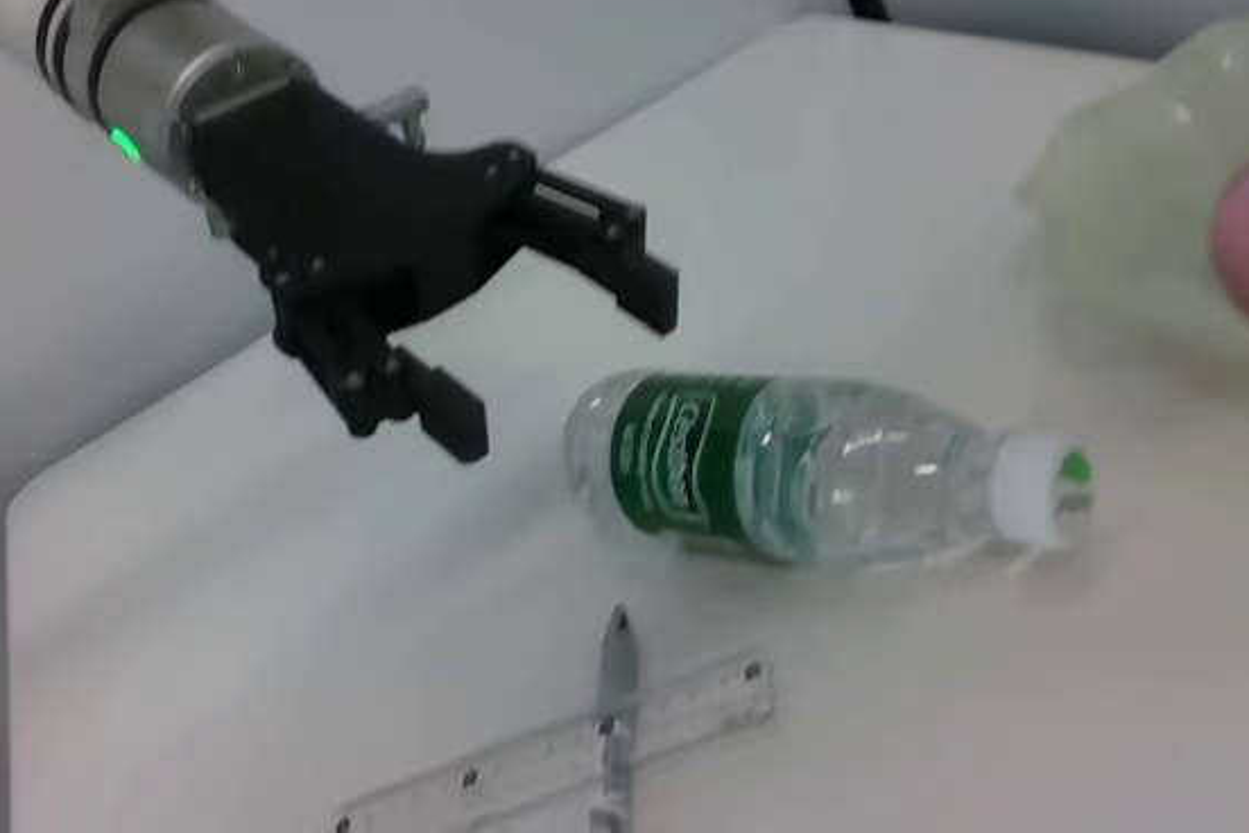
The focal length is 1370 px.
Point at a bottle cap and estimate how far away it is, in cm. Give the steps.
Position in the image: (1044, 492)
Endpoints: (1041, 435), (1041, 548)
Size in the image = 548 − 435 = 113 px
True size ≈ 3.1 cm
Depth = focal length × true size ÷ size in the image = 1370 × 3.1 ÷ 113 = 37.6 cm
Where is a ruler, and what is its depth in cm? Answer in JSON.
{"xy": [501, 788], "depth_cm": 42.6}
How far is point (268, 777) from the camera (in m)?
0.483
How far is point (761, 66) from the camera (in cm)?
86.6
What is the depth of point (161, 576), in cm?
64.2
